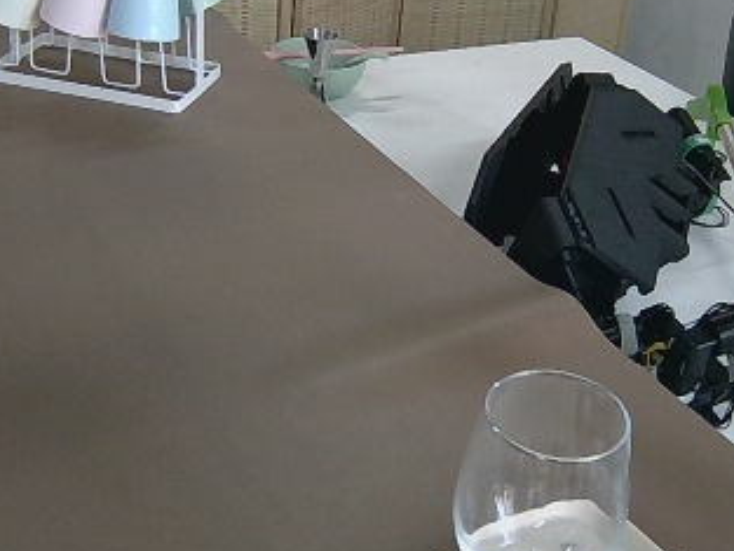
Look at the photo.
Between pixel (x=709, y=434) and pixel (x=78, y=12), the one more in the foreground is pixel (x=709, y=434).
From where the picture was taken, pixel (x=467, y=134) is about one thousand four hundred forty-eight millimetres away.
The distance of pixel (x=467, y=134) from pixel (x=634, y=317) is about four hundred ninety-five millimetres.
